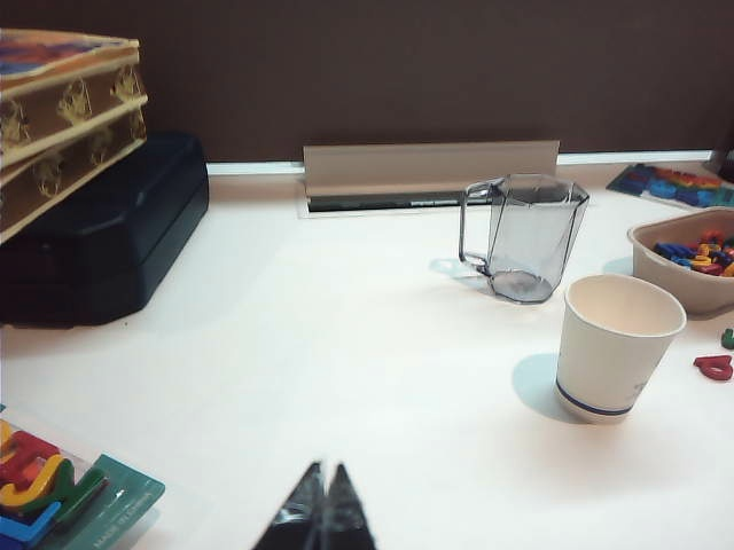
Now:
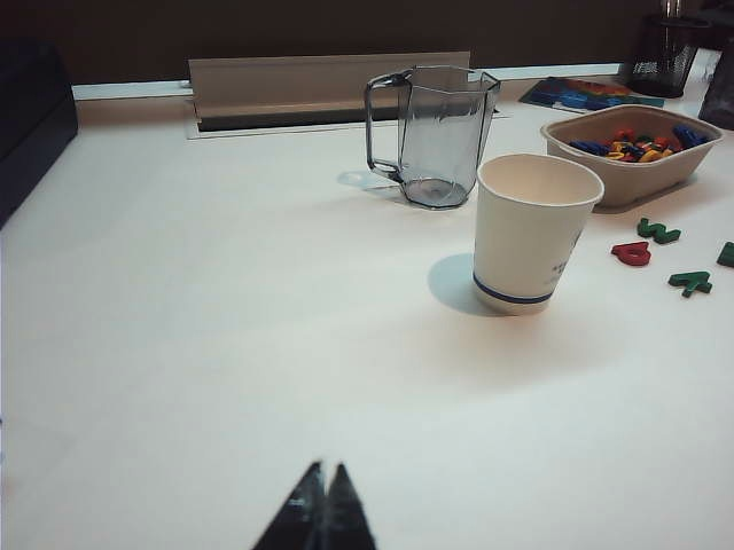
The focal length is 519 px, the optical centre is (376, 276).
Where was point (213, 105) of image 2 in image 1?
[321, 186]
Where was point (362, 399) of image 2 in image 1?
[450, 495]
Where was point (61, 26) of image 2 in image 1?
[201, 116]
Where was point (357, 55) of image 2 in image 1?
[451, 143]
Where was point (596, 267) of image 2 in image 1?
[679, 378]
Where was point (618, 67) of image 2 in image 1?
[710, 153]
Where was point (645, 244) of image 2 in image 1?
[727, 358]
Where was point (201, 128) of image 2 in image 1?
[310, 208]
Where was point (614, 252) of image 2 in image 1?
[696, 364]
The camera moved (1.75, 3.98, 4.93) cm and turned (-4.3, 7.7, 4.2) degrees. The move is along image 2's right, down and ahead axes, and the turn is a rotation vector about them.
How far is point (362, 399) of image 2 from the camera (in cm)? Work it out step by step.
In image 1: (450, 495)
Lens distortion: small
Without the rotation = (450, 495) rotated by (4.3, -7.7, -4.2) degrees = (393, 445)
Parallax in y = 445 − 399 = 46 px
Pixels from centre = 445 − 276 = 169 px
Depth = (focal length × move down − pixels from centre × move ahead) / parallax = (519 × 3.98 − 169 × 4.93) / 46 = (2065.62 − 833.17) / 46 = 1232.45 / 46 = 26.8 cm
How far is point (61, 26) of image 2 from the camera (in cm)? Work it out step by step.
In image 1: (201, 116)
Lens distortion: small
Without the rotation = (201, 116) rotated by (4.3, -7.7, -4.2) degrees = (99, 78)
Parallax in y = 78 − 26 = 52 px
Pixels from centre = 78 − 276 = -198 px
Depth = (focal length × move down − pixels from centre × move ahead) / parallax = (519 × 3.98 − (-198) × 4.93) / 52 = (2065.62 − (-976.14)) / 52 = 3041.76 / 52 = 58.5 cm
